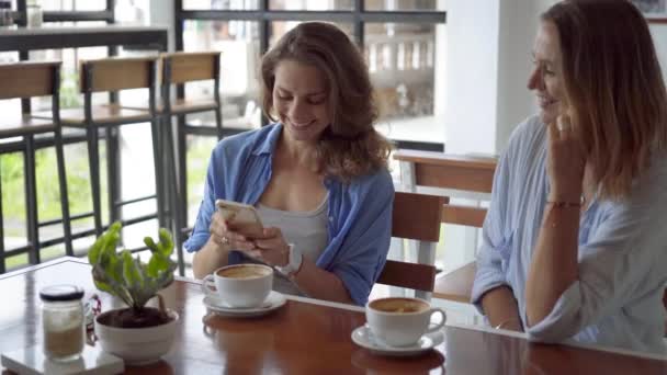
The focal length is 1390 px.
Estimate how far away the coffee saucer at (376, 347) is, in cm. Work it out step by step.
Endpoints: (350, 336), (444, 340)
Real size ≈ 15.0 cm
Size in the image = √((444 − 350)² + (340 − 336)²) = 94 px
Distance from the camera = focal length × real size / size in the image = 1390 × 15.0 / 94 = 221.8 cm
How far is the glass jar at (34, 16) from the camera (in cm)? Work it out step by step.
Endpoints: (33, 2), (34, 27)
Real size ≈ 10.8 cm
Size in the image = √((34 − 33)² + (27 − 2)²) = 25 px
Distance from the camera = focal length × real size / size in the image = 1390 × 10.8 / 25 = 600.5 cm
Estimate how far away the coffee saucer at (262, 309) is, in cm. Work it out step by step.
Endpoints: (204, 305), (287, 300)
Real size ≈ 14.4 cm
Size in the image = √((287 − 204)² + (305 − 300)²) = 83 px
Distance from the camera = focal length × real size / size in the image = 1390 × 14.4 / 83 = 241.2 cm
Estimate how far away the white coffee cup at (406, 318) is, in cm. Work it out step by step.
Endpoints: (366, 320), (446, 320)
Real size ≈ 12.7 cm
Size in the image = 446 − 366 = 80 px
Distance from the camera = focal length × real size / size in the image = 1390 × 12.7 / 80 = 220.7 cm
